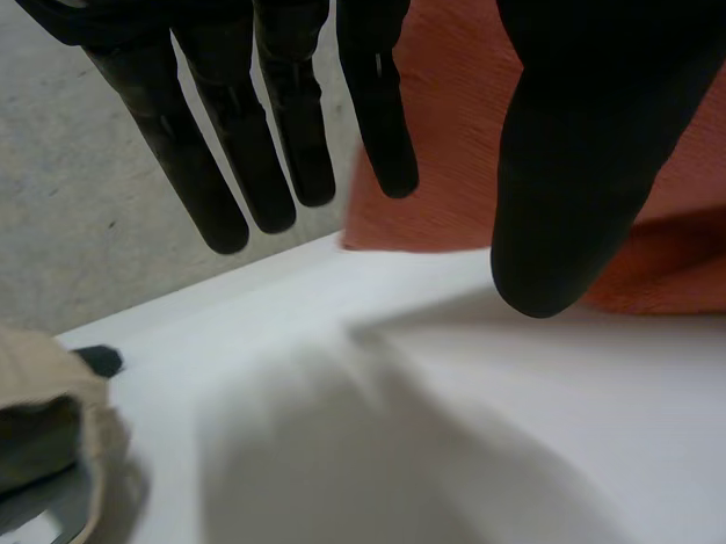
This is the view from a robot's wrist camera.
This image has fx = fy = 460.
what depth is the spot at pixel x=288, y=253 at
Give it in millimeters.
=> Around 577 mm.
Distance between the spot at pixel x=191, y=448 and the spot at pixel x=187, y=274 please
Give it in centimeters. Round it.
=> Around 40 cm.
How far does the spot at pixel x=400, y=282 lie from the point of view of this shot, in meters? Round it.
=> Around 0.32 m.
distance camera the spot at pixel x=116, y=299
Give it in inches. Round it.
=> Around 21 in.
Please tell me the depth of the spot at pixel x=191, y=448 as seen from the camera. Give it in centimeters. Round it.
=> Around 19 cm.
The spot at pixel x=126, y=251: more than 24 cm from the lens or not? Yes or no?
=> Yes.
